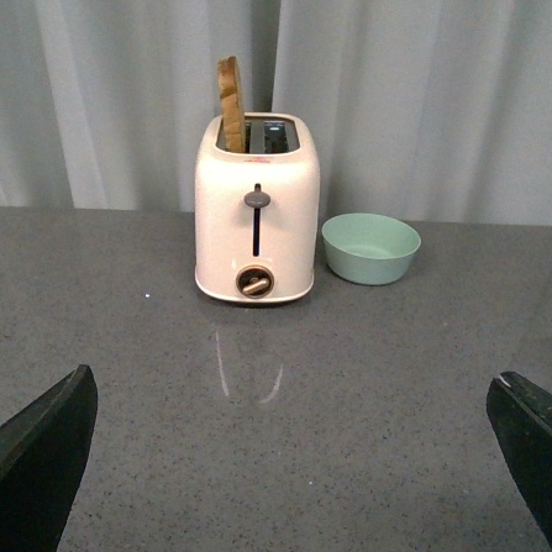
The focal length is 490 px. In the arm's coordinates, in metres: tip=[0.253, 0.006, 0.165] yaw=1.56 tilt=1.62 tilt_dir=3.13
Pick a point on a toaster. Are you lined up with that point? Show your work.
Toaster: pixel (257, 198)
Spot straight below the gripper: below the image
Gap right in the image ≈ 0.006 m
Gap up in the image ≈ 0.359 m
Image right, in the arm's axes = (cos(yaw), sin(yaw)) = (cos(1.56), sin(1.56)) = (0.011, 1.000)
Image up, in the arm's axes = (-sin(yaw), cos(yaw)) = (-1.000, 0.011)
Move = gap right × image right + gap up × image up = 0.006 × (0.011, 1.000) + 0.359 × (-1.000, 0.011) = (-0.359, 0.010) m
Target = tip + move = (0.253, 0.006) + (-0.359, 0.010) = (-0.106, 0.016) m
Length of the move = √((-0.359)² + 0.010²) = 0.359 m
Lined up (within 0.02 m)? 0.359 ≥ 0.02, so no
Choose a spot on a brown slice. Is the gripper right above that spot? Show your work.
Brown slice: pixel (232, 99)
Spot straight below the gripper: below the image
Gap right in the image ≈ -0.020 m
Gap up in the image ≈ 0.448 m
Image right, in the arm's axes = (cos(yaw), sin(yaw)) = (cos(1.56), sin(1.56)) = (0.011, 1.000)
Image up, in the arm's axes = (-sin(yaw), cos(yaw)) = (-1.000, 0.011)
Move = gap right × image right + gap up × image up = -0.020 × (0.011, 1.000) + 0.448 × (-1.000, 0.011) = (-0.448, -0.015) m
Target = tip + move = (0.253, 0.006) + (-0.448, -0.015) = (-0.195, -0.009) m
Length of the move = √((-0.448)² + (-0.015)²) = 0.448 m
Lined up (within 0.02 m)? 0.448 ≥ 0.02, so no
